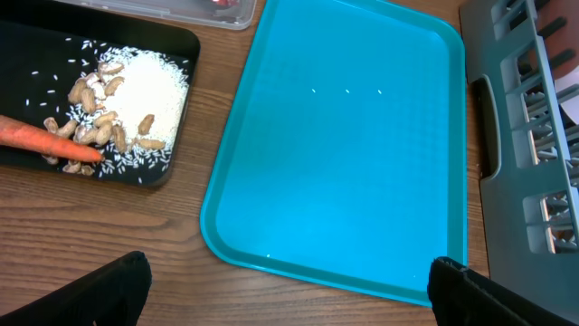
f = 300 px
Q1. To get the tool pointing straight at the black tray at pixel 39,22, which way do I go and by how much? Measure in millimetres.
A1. 289 mm to the left, 71 mm up

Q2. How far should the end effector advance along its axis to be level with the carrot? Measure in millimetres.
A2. 189 mm

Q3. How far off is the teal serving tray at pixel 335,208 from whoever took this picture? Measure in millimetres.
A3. 339 mm

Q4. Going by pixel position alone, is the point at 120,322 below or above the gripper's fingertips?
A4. below

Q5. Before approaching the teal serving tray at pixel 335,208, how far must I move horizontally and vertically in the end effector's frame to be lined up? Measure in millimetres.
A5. 52 mm to the right, 123 mm down

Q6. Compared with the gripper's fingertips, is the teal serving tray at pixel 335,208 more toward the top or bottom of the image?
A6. top

